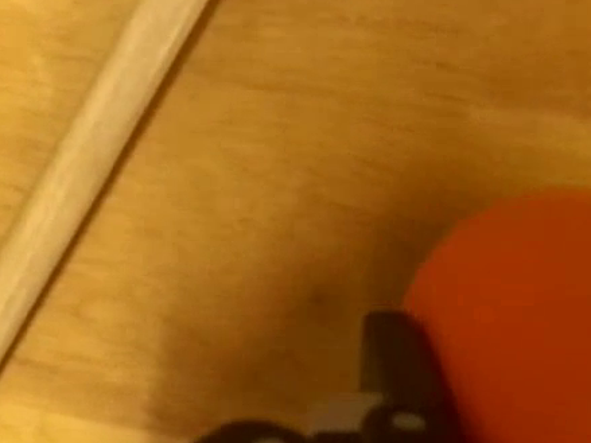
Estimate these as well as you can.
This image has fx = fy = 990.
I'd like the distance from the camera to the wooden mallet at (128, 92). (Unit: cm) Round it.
It's about 19 centimetres away.
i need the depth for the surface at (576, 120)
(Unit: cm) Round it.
20 centimetres or so.
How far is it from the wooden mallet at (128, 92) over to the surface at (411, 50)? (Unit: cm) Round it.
That's roughly 6 centimetres.
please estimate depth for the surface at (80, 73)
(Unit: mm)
It's 198 millimetres away.
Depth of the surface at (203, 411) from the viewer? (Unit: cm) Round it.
About 20 centimetres from the camera.
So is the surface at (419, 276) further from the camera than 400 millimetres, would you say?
no
